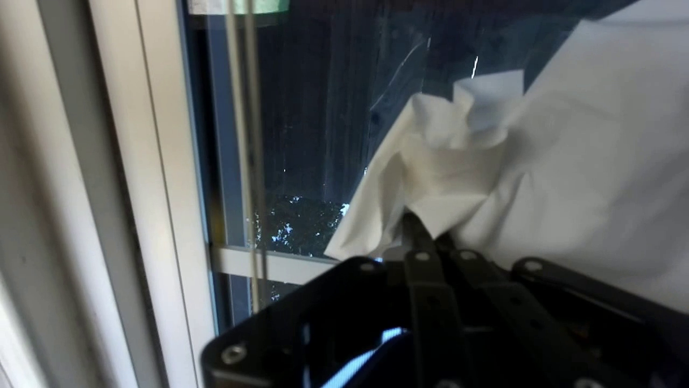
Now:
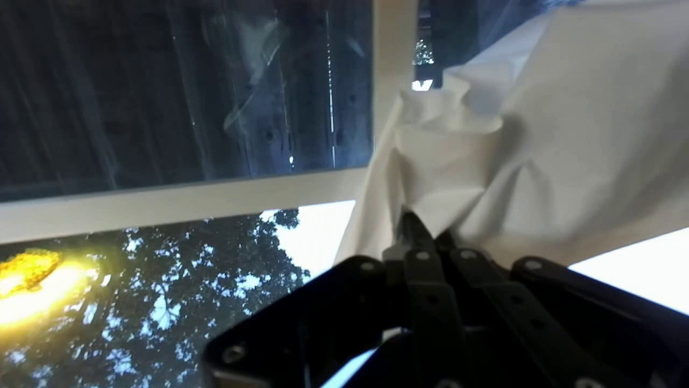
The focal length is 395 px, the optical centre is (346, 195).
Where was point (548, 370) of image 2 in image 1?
on the gripper
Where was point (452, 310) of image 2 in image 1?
on the gripper
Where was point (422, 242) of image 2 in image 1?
on the gripper
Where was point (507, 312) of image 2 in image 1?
on the gripper
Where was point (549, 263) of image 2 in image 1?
on the gripper
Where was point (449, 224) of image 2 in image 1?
moved
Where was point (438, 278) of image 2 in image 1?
on the gripper
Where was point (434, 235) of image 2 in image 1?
on the gripper
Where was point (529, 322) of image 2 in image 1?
on the gripper
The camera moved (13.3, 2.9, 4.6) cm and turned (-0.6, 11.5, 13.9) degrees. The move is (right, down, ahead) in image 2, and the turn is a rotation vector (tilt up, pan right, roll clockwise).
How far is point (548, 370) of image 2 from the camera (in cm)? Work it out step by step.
Match in image 1: it moves with the camera, so can't triangulate
Estimated depth ≈ 7.4 cm
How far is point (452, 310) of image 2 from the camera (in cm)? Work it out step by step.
Match in image 1: it moves with the camera, so can't triangulate
Estimated depth ≈ 9.3 cm
